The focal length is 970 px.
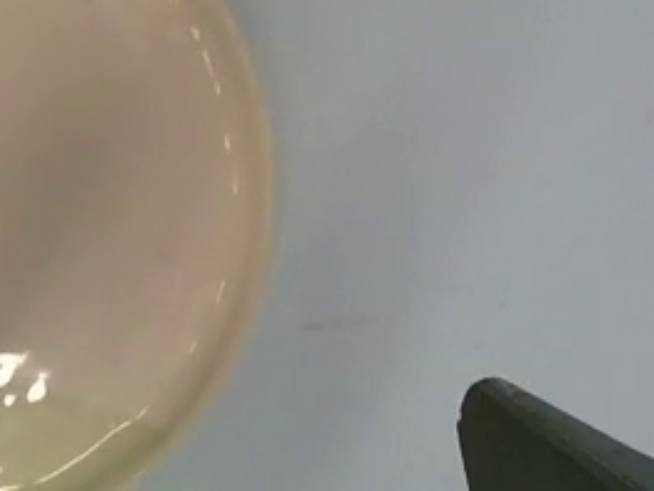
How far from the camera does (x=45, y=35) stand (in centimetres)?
28.2

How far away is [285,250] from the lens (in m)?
0.317

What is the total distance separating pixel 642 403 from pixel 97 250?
0.214 m

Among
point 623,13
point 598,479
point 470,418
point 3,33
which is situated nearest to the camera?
point 598,479

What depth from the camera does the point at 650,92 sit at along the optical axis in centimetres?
37.3

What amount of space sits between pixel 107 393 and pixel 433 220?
0.126 m

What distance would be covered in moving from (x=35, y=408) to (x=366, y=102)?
14.6 centimetres

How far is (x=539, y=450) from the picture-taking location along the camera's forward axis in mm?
120

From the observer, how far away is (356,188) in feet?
1.073

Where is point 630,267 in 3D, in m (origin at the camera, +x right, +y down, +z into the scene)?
(0.110, 0.009, 0.372)

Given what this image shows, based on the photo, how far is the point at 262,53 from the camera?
1.026ft

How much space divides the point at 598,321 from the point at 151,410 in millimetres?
170

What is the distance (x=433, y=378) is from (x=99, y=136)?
14.2 centimetres

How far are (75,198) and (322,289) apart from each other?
0.087 metres

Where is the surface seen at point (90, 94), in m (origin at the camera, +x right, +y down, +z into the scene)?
(-0.072, -0.046, 0.287)

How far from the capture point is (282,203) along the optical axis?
316 mm

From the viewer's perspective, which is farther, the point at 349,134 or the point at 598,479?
the point at 349,134

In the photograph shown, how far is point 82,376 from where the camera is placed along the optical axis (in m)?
0.287

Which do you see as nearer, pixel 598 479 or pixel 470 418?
pixel 598 479

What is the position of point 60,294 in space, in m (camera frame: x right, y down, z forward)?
(-0.081, 0.015, 0.284)

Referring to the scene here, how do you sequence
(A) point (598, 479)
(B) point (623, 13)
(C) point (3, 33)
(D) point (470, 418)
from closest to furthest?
(A) point (598, 479)
(D) point (470, 418)
(C) point (3, 33)
(B) point (623, 13)

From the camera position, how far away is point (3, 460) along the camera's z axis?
27.8cm

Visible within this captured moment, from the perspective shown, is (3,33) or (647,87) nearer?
(3,33)
